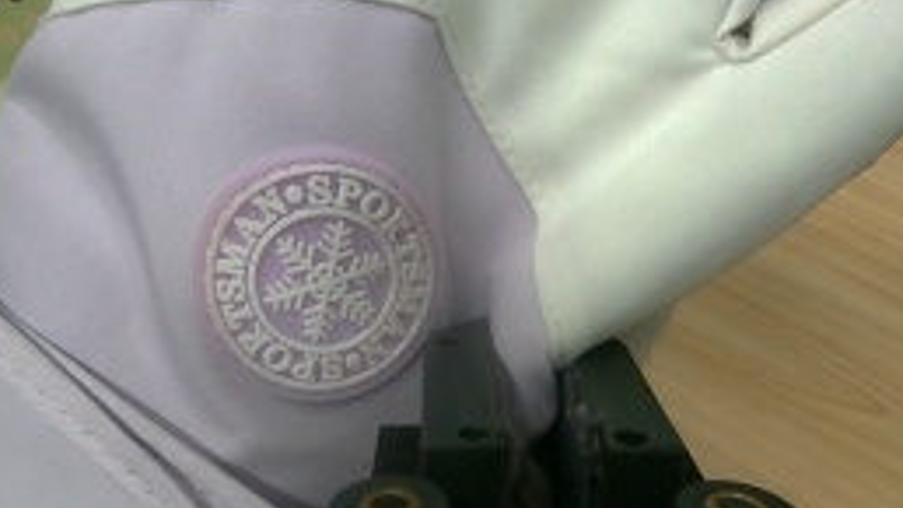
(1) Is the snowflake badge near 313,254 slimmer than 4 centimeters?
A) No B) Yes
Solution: B
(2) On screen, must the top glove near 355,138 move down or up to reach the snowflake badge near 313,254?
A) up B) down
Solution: B
